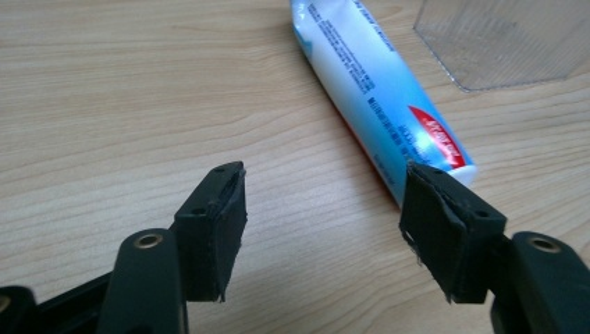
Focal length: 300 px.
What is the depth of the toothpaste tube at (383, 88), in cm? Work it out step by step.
True span ≈ 4.1 cm
Edge pixels: (342, 116), (410, 72)
Span in the image = sqrt((410 - 342)^2 + (116 - 72)^2) = 81 px
Distance from the camera = focal length * true span / span in the image = 300 * 4.1 / 81 = 15.2 cm
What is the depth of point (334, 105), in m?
0.191
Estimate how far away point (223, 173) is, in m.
0.090
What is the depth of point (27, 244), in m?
0.128
